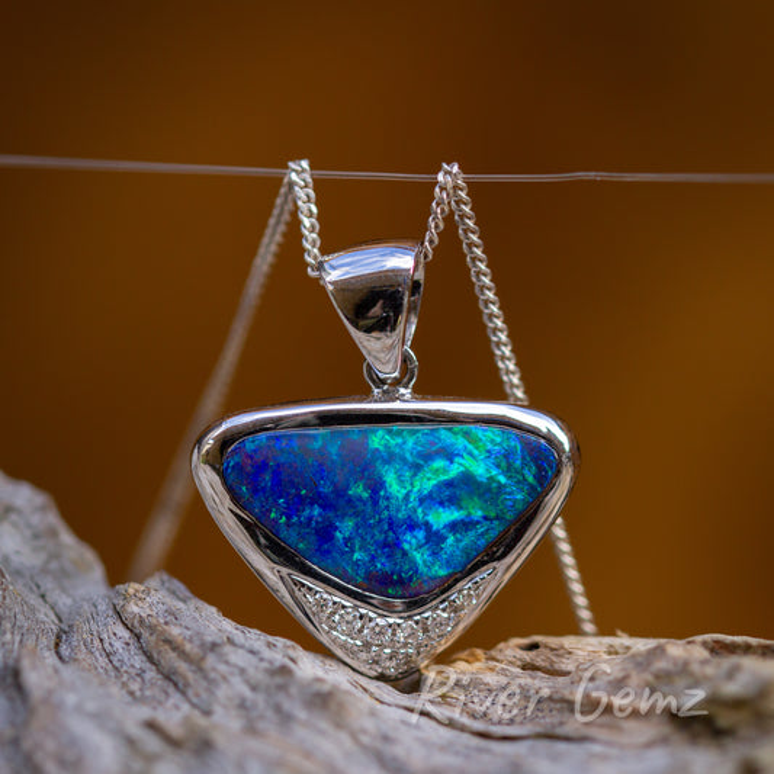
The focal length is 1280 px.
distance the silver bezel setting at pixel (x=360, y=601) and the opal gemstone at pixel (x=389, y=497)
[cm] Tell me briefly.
I'd say 0.7 cm.
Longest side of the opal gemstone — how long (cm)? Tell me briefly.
It's 1.8 cm long.
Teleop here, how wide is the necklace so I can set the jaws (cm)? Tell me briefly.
2.2 cm or so.
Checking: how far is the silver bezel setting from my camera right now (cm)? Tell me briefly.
About 7.4 cm.
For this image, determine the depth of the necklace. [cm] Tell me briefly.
7.2 cm or so.
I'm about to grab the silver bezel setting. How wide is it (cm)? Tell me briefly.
Just about 1.9 cm.
